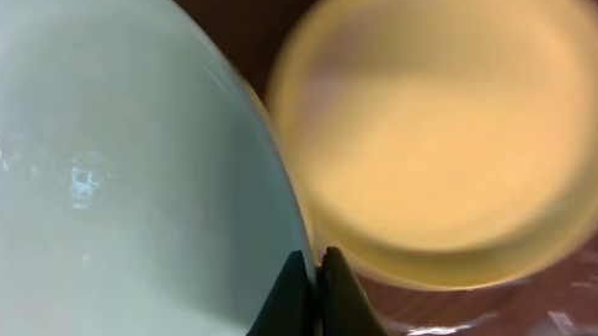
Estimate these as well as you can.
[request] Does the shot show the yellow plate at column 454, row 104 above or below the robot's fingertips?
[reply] Above
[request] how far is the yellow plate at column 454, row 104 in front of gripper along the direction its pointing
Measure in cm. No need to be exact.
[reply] 15 cm
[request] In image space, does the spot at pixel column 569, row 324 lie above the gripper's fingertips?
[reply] No
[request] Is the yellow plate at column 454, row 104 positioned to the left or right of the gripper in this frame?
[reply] Right
